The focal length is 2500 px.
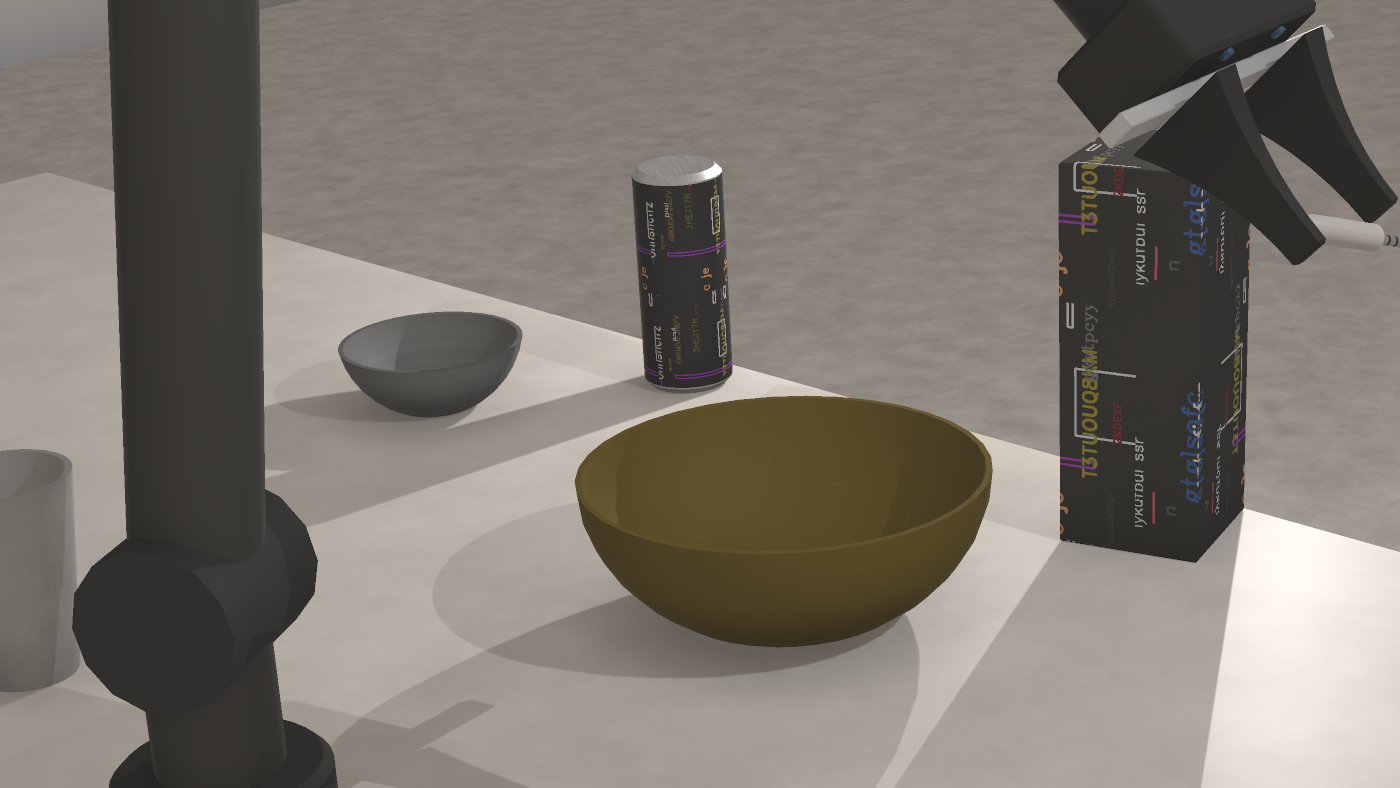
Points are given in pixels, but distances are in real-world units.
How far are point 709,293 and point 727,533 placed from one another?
0.252 metres

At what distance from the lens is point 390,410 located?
4.889ft

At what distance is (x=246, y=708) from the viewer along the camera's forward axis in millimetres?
982

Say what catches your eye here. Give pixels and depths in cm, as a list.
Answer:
- can [682, 273]: 146.0 cm
- box [1149, 355]: 120.0 cm

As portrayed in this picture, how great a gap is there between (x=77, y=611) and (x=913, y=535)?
362 mm

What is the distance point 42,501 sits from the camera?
1131mm

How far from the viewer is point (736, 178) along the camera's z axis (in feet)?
15.524

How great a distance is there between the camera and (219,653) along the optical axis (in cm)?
94.6

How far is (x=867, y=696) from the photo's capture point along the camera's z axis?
3.648 feet

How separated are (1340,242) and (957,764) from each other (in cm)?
33.6

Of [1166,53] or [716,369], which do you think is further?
[716,369]

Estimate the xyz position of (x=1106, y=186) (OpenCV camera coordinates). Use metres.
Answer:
(0.192, -0.098, 1.183)

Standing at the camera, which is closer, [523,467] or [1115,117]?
[1115,117]

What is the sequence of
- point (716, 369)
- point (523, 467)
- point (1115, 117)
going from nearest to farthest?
point (1115, 117) → point (523, 467) → point (716, 369)

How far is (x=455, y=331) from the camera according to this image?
60.33 inches

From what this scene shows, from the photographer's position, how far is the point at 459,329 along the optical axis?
153.2 cm

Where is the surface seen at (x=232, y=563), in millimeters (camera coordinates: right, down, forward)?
(-179, 65, 957)

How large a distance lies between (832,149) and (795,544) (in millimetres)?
3689
